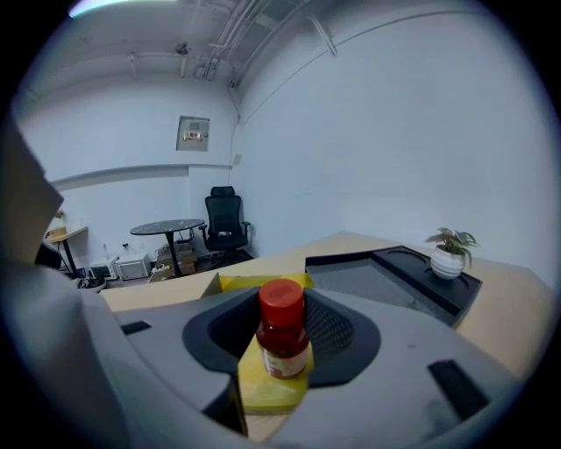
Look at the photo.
> In this image, is the point at column 237, row 202 over 2.6 meters away from the camera?
nope
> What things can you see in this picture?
I can see a gripper, a bottle with a red lid, something flat and yellow, a black tray, a potted plant, a round table, an office chair and some boxes.
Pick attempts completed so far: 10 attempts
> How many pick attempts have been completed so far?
10 attempts have been completed so far.
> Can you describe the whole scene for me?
The view is from a gripper over a light wooden table, with a red-lidded container between its jaws and a black tray nearby. Behind it is a room with plain white walls, where a dark chair stands beside a round table. Pipes run along the ceiling.
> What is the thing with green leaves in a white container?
It is a potted plant.
